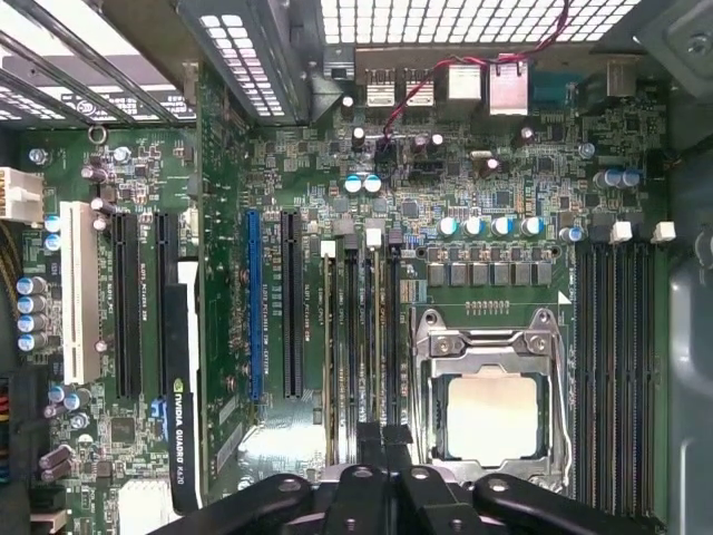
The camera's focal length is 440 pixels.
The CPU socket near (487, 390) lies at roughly 21.2 centimeters from the camera.
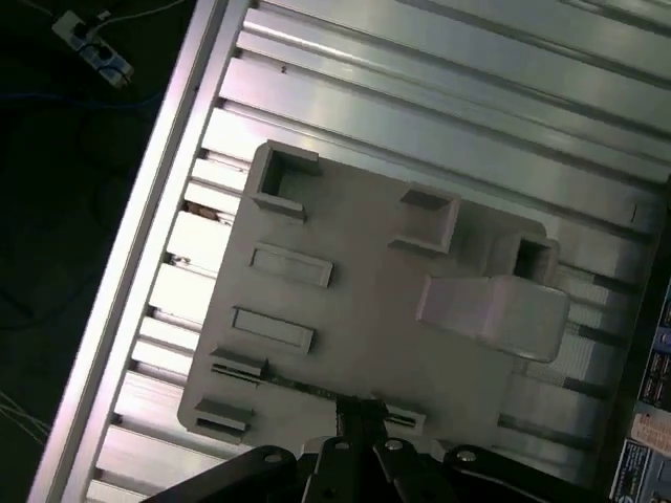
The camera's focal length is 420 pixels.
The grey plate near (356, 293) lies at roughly 29.0 centimeters from the camera.
